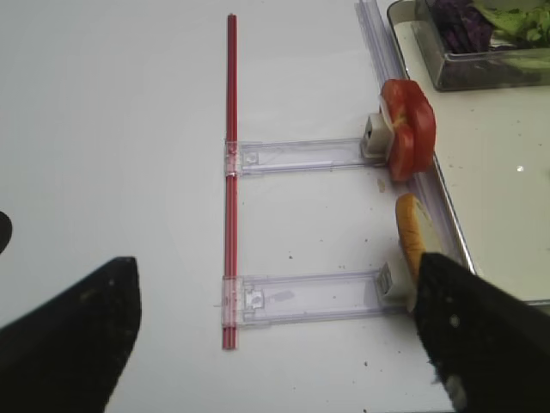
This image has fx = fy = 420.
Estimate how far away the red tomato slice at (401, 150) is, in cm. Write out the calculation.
Physical size ≈ 4.6 cm
Edges: (401, 126), (401, 181)
Size in the image = 181 - 126 = 55 px
Distance from the camera = focal length * physical size / size in the image = 420 * 4.6 / 55 = 35.1 cm
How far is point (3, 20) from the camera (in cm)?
54.1
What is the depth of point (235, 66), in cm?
47.9
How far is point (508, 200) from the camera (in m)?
0.372
